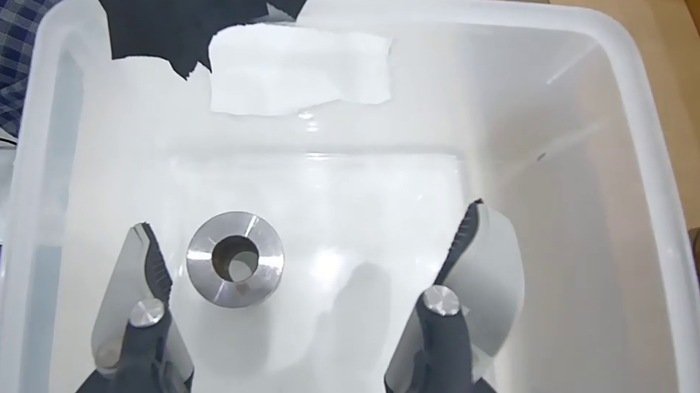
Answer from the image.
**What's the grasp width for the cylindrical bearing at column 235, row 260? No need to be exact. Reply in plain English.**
roughly 5 cm

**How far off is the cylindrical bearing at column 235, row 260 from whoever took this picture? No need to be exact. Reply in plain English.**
Looks like 18 cm.

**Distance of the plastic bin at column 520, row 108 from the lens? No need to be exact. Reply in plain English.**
I'd estimate 15 cm.

